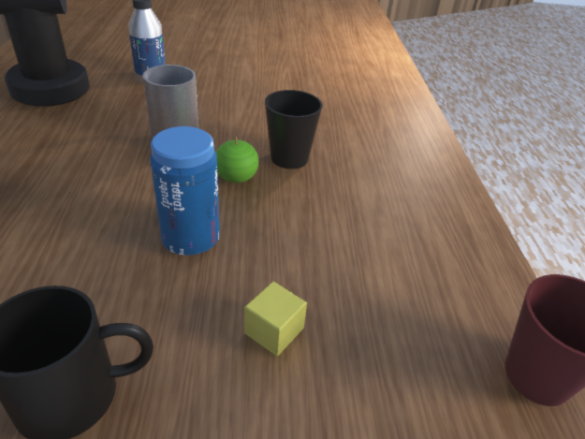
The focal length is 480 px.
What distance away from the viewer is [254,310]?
0.459 meters

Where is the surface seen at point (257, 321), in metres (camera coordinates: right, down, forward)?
(-0.032, 0.096, 0.460)

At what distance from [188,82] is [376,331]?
1.361 ft

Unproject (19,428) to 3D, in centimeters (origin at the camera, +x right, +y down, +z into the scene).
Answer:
(-21.3, 16.3, 39.7)

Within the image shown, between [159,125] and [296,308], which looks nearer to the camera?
[296,308]

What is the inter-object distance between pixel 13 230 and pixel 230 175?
0.261 m

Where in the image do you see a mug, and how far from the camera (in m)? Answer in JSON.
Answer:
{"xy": [170, 98], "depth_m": 0.661}

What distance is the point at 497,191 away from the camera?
86.26 inches

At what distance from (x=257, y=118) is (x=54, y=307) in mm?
493

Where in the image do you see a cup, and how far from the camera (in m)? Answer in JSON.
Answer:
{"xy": [575, 326], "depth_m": 0.456}

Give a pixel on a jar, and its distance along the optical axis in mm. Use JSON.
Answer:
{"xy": [185, 189], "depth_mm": 497}

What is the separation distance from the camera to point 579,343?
455mm

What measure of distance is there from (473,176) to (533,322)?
14.56 inches

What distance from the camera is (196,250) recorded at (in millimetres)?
556

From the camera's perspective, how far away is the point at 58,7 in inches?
28.66

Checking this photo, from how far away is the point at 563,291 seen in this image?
44.8 cm

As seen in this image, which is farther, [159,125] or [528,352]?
[159,125]

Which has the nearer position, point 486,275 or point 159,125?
point 486,275

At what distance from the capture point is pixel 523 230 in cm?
198.8

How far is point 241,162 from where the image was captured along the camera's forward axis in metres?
0.640
